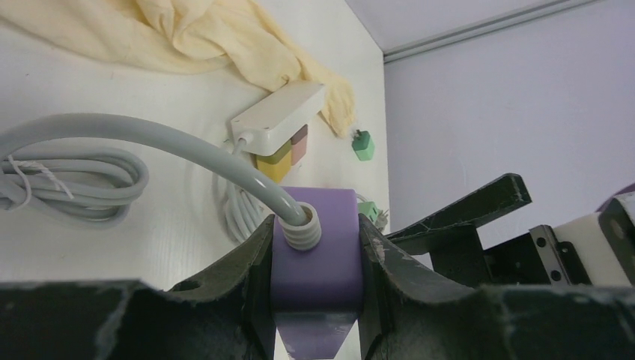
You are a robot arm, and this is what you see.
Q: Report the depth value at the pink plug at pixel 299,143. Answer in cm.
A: 40.6 centimetres
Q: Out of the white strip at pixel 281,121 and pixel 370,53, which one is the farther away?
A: Pixel 370,53
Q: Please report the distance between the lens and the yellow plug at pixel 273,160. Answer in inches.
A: 14.1 inches
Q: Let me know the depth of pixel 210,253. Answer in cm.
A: 31.5 centimetres
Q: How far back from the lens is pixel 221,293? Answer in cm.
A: 6.4 centimetres
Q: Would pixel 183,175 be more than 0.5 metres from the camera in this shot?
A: No
